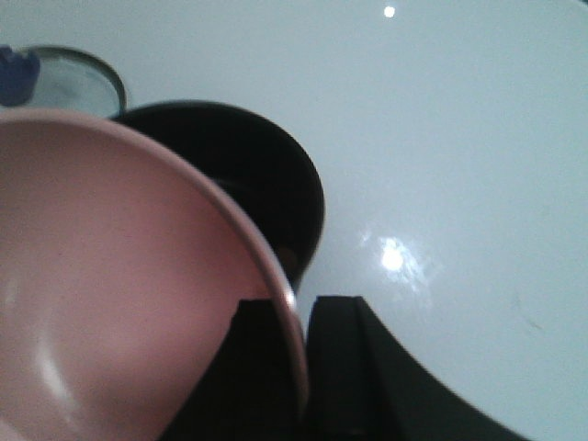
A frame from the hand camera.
Prompt: Point (562,328) — depth?
A: 32.9 cm B: 15.6 cm
Response: A

Prompt: Point (141,229) — depth?
A: 9.2 cm B: 22.0 cm C: 14.2 cm D: 5.9 cm
Response: C

Prompt: Point (383,86) — depth?
A: 80.7 cm B: 44.9 cm
Response: B

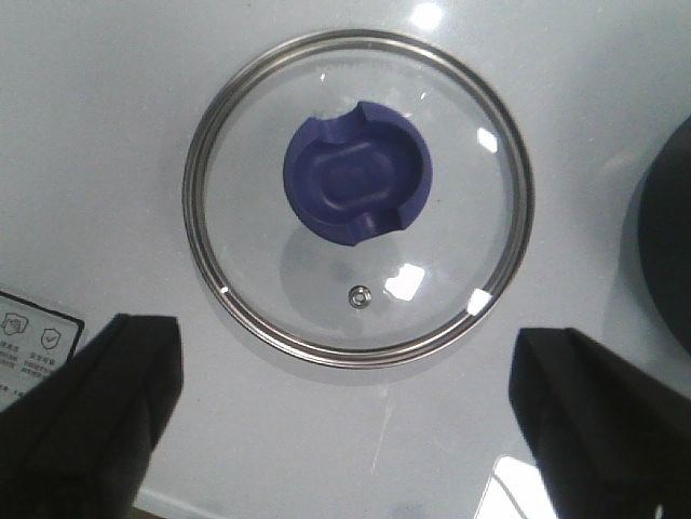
Prompt: Point (89,177) — depth?
A: 16.0 cm B: 27.9 cm
Response: B

Prompt: Point (79,464) — depth?
A: 23.6 cm B: 3.7 cm C: 6.8 cm D: 12.7 cm
Response: C

Prompt: Point (506,131) — depth?
A: 26.9 cm B: 107.7 cm C: 215.4 cm D: 53.8 cm
Response: A

